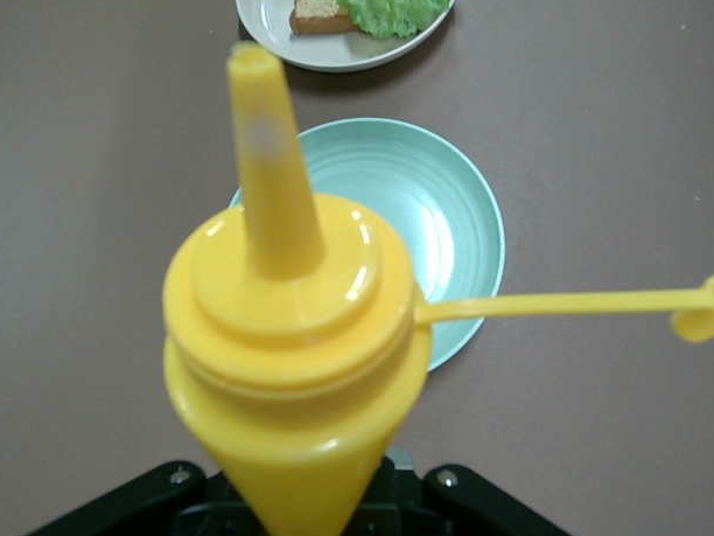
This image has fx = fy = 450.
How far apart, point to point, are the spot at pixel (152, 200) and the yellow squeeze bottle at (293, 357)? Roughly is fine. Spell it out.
thirty-five centimetres
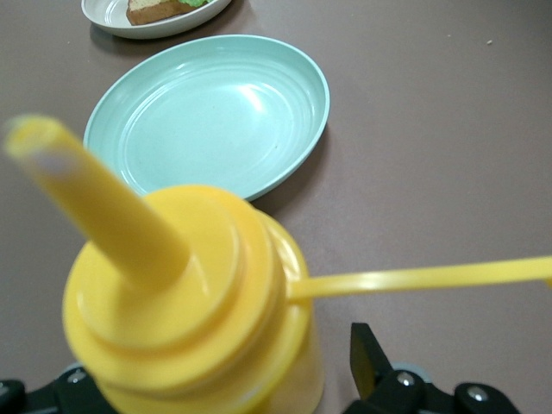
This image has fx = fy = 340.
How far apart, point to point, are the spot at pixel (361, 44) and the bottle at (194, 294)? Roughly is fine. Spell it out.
thirty-three centimetres
